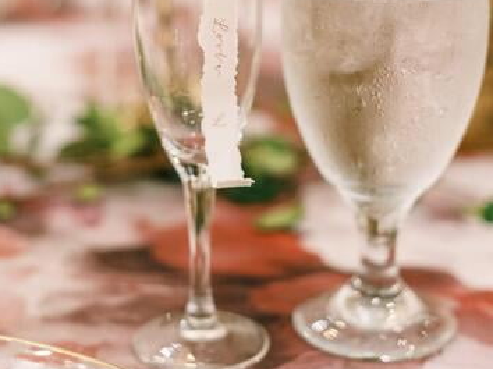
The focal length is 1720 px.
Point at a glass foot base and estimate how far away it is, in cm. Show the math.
Pixel: (373, 325)
Opposite edges: (293, 319), (454, 330)
Size in the image = sqrt((454 - 293)^2 + (330 - 319)^2) = 161 px
True size ≈ 6.8 cm
Distance = focal length * true size / size in the image = 1720 * 6.8 / 161 = 72.6 cm
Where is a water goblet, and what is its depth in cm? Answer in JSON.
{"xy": [383, 105], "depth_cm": 68.5}
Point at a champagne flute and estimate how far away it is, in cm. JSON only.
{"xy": [180, 113], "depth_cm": 68.3}
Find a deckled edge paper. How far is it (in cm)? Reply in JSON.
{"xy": [220, 48], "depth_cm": 64.3}
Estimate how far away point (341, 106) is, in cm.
69.3
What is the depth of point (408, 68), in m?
0.681
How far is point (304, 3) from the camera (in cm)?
69.8
